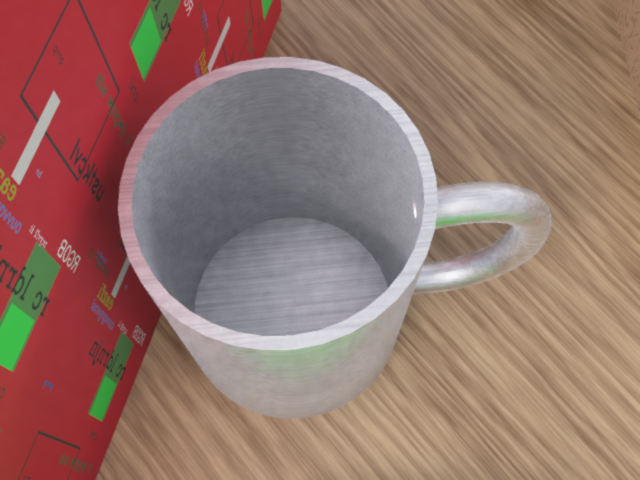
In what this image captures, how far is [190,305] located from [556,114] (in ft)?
0.493

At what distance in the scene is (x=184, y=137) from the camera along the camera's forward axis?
0.201m

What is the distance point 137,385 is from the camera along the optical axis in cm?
26.4

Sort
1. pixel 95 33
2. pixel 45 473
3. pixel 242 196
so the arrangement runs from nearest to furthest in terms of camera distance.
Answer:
pixel 95 33 → pixel 45 473 → pixel 242 196

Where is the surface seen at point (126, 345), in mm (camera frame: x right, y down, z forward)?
(-58, 32, 244)

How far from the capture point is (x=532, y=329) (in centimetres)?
27.0

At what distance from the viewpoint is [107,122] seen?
183 mm

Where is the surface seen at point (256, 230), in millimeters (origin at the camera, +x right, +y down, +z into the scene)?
(-22, -3, 278)

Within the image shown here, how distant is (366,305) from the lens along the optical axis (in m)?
0.269

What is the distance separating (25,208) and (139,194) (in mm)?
35

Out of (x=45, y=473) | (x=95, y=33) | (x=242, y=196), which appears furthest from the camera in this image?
(x=242, y=196)

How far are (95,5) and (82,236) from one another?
0.054m

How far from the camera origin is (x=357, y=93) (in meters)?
0.192

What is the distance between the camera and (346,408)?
261mm

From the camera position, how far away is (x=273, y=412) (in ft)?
0.822

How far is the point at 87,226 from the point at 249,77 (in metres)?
0.052

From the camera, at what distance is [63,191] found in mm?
171

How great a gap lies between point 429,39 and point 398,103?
0.101ft

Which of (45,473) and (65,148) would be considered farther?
(45,473)

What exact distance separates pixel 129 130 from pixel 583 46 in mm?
190

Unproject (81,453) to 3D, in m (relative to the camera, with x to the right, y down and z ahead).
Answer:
(-0.068, 0.061, 0.232)

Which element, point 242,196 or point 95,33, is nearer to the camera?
point 95,33

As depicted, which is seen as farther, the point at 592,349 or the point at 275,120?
the point at 592,349
